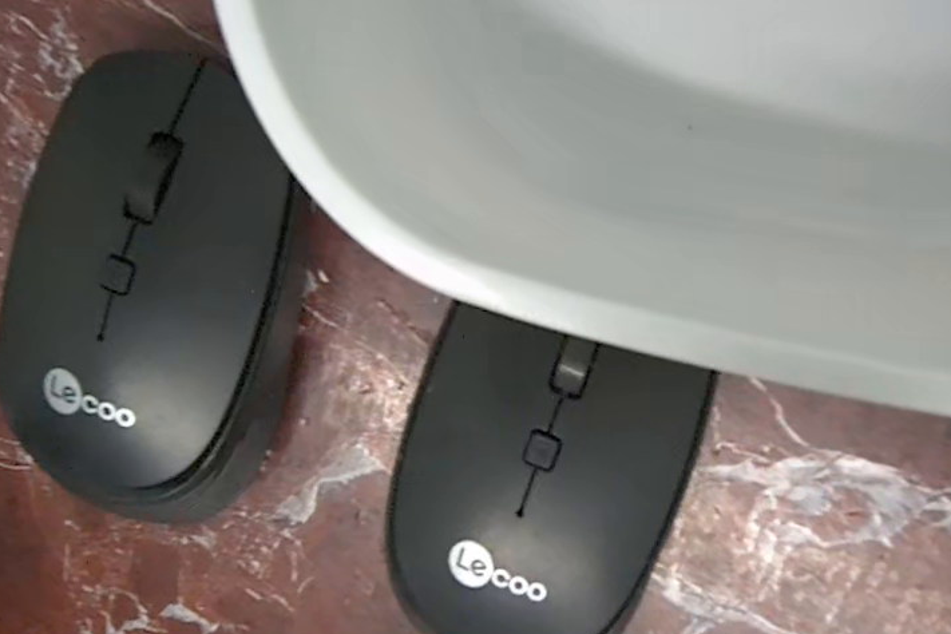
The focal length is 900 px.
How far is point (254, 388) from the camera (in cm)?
19.1
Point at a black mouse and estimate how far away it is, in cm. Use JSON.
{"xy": [157, 276], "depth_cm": 18.1}
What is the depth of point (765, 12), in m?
0.17
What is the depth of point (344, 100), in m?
0.14
